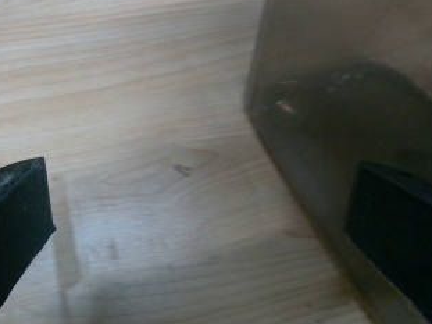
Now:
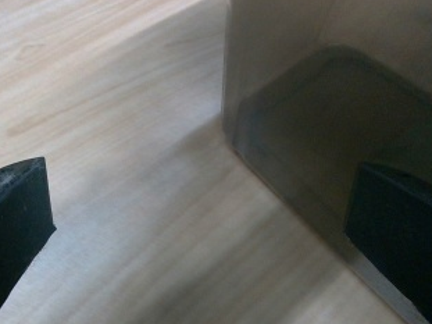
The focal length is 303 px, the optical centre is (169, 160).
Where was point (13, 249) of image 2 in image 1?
on the gripper
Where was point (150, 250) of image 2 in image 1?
out of view
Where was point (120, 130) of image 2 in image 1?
out of view
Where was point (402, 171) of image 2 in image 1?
on the gripper
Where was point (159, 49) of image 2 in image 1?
out of view
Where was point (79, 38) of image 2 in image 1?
out of view
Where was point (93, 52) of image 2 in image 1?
out of view
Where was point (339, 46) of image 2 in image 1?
moved
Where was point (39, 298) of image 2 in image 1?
out of view
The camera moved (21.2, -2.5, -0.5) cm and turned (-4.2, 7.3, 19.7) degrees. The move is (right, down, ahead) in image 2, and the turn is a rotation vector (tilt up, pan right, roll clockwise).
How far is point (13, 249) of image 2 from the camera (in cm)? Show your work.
Same point in image 1: it moves with the camera, so can't triangulate
Depth: about 7.0 cm
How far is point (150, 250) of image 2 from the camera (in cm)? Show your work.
Same point in image 1: out of view, so can't triangulate
Depth: about 14.6 cm
